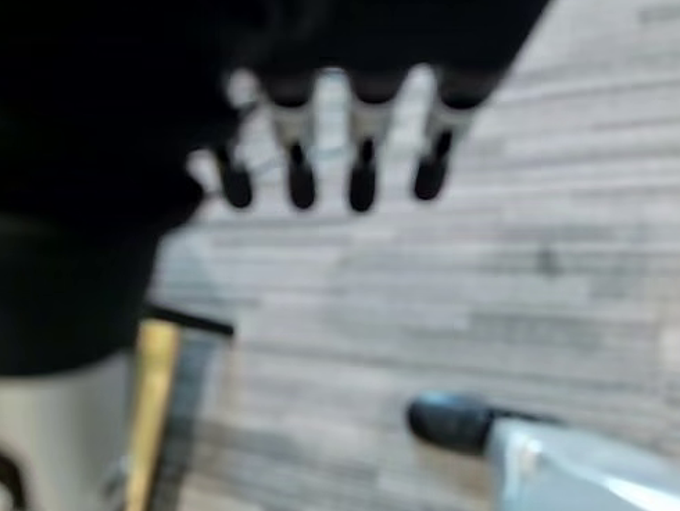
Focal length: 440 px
the depth at pixel column 572, row 31?
About 0.656 m

What's the camera depth reading for pixel column 165, row 152?
About 0.066 m

What distance is pixel column 564, row 392 from the camera at?
About 0.516 m

Say the depth of pixel column 632, row 239.
About 0.540 m

Please tell me whether pixel column 272, row 292 or pixel column 521, row 45 is farther from the camera.
Pixel column 272, row 292

Camera-to-pixel column 240, row 317 range?
About 0.734 m

